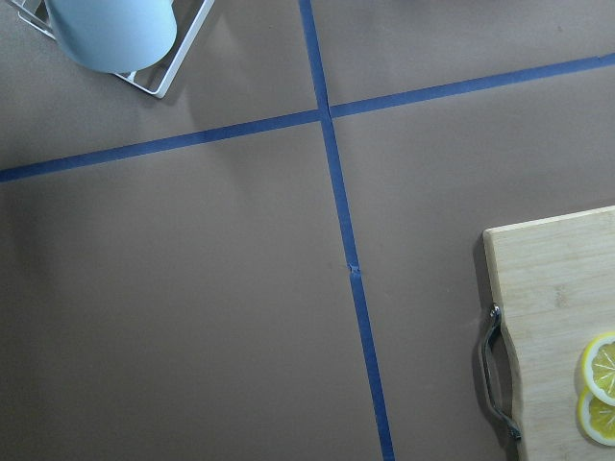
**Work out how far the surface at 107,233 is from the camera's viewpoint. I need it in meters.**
It's 0.381 m away.

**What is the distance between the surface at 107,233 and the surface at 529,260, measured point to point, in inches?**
approx 13.9 in

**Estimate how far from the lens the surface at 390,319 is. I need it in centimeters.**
Estimated at 38.1 cm.

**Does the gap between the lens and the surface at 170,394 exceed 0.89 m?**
No

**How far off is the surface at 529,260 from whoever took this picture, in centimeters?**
36.3 cm, roughly.

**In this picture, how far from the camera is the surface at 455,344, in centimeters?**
Depth: 38.1 cm.

